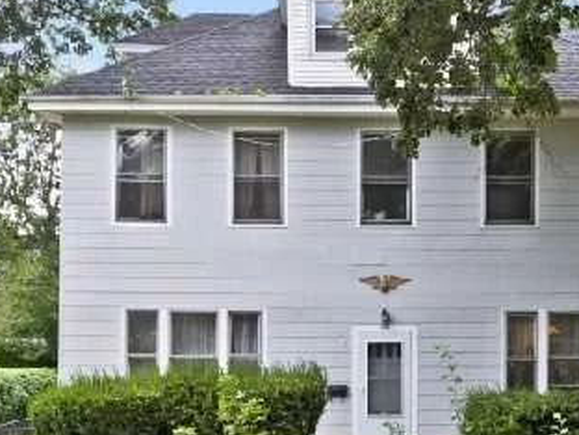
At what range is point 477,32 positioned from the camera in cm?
1056

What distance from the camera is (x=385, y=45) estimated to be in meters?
10.1

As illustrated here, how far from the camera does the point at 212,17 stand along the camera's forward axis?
2195 cm

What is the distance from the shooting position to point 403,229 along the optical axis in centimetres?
1363

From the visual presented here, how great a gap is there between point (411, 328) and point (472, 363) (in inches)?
40.2

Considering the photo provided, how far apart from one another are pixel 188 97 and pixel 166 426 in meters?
5.60

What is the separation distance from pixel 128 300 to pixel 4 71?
854 centimetres

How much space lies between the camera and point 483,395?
10204 mm

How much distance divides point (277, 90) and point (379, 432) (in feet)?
17.0

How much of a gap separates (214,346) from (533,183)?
522 centimetres

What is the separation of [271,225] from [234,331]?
163 centimetres

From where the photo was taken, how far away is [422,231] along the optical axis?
44.6 feet

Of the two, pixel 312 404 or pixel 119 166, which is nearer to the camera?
pixel 312 404

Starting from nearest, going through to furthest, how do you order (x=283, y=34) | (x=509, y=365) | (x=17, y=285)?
(x=509, y=365), (x=283, y=34), (x=17, y=285)

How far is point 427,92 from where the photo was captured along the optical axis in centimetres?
1136

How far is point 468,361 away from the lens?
13323 millimetres

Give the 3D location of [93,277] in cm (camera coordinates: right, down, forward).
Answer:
(-277, 87, 1383)

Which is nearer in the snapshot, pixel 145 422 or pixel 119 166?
pixel 145 422

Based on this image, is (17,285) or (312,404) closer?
(312,404)

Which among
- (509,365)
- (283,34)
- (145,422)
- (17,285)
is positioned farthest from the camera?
(17,285)

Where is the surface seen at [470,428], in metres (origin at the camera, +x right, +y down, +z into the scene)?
(1.94, 2.27, 9.91)

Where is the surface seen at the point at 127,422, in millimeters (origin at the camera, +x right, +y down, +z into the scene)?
(-1599, 2038, 9474)

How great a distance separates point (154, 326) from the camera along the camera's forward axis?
13.8m
